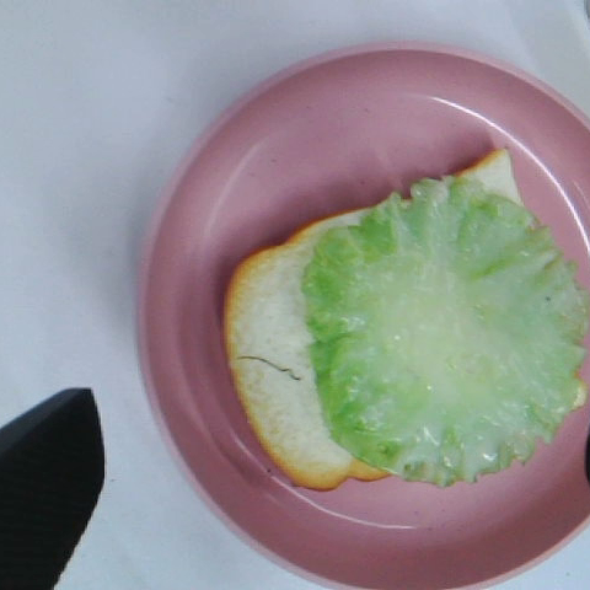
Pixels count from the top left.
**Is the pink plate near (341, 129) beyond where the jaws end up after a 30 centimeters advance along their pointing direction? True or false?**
False

